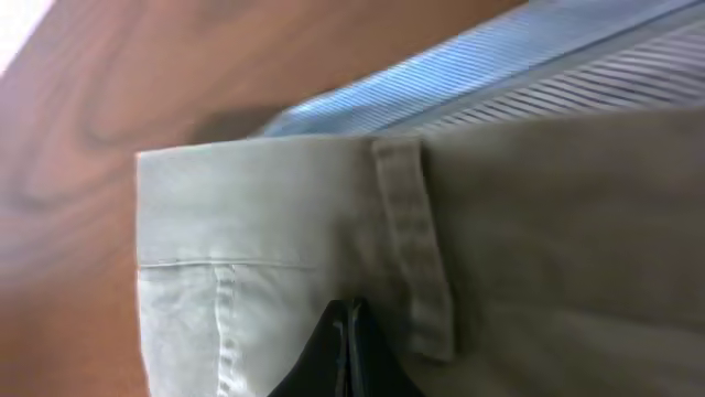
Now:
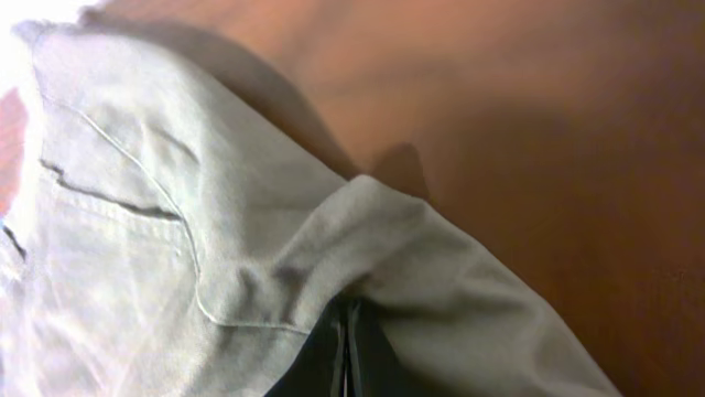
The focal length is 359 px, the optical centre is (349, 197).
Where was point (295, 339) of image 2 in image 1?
[273, 202]
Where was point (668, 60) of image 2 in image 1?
out of view
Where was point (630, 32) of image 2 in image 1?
out of view
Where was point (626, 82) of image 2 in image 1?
out of view
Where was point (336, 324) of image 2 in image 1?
on the gripper
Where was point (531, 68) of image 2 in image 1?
out of view
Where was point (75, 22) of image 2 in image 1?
[36, 29]
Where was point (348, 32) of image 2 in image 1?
out of view
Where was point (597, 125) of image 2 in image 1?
out of view
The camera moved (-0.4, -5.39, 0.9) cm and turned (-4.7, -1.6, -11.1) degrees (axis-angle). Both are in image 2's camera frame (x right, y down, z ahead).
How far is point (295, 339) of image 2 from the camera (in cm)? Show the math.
In image 1: (273, 202)
Lens distortion: small
With the camera's turn undone = (273, 202) rotated by (4.7, 1.6, 11.1) degrees = (286, 159)
Shift in y = 159 - 339 = -180 px
Pixels from centre = 159 - 197 = -38 px
Depth = (focal length × move down - pixels from centre × move ahead) / shift = (359 × (-5.39) - (-38) × 0.9) / (-180) = (-1935.01 - (-34.2)) / (-180) = -1900.81 / (-180) = 10.6 cm
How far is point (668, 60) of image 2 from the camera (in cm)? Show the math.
In image 1: out of view, so can't triangulate
Estimated depth ≈ 6.9 cm
